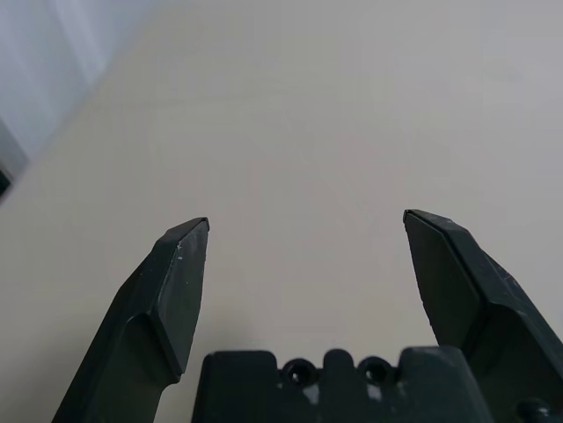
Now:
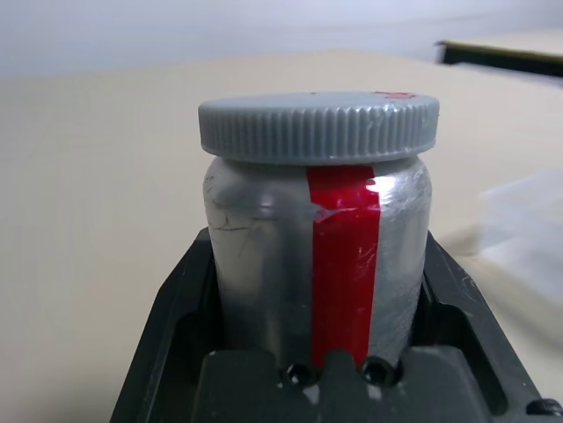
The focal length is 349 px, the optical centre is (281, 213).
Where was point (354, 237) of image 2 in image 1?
moved
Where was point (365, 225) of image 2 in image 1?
moved
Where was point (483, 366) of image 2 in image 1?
on the gripper
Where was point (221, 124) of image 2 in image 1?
moved
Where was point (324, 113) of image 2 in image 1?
out of view
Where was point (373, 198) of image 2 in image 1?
out of view
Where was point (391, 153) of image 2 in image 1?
moved
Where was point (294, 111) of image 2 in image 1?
moved
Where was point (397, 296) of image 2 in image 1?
moved
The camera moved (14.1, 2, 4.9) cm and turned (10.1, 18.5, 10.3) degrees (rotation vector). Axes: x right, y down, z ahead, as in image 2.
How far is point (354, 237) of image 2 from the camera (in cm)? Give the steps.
In image 1: it moved, so can't triangulate
Estimated depth ≈ 6.6 cm
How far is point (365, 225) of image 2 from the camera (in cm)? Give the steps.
In image 1: it moved, so can't triangulate
Estimated depth ≈ 6.6 cm
